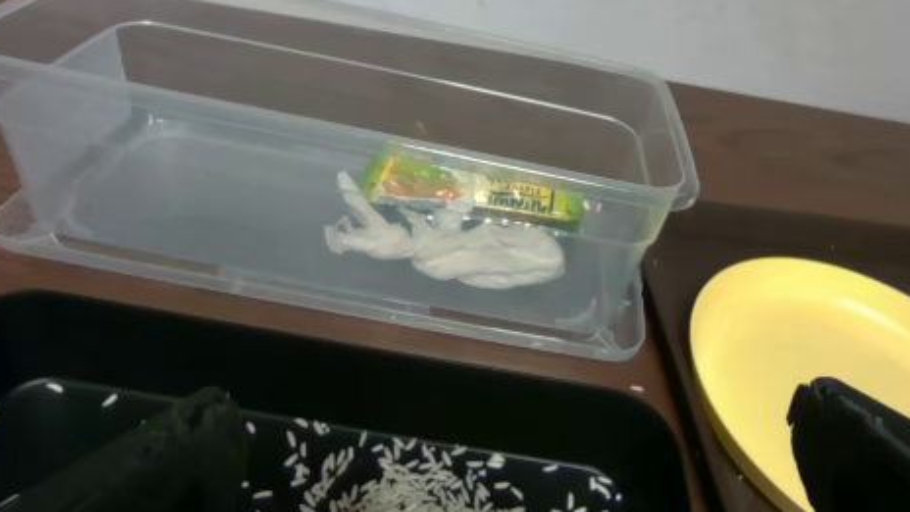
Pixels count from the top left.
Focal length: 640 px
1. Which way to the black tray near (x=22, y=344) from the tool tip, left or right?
left
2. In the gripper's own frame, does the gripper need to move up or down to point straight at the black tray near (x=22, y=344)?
down
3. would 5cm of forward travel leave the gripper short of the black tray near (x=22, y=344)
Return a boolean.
true
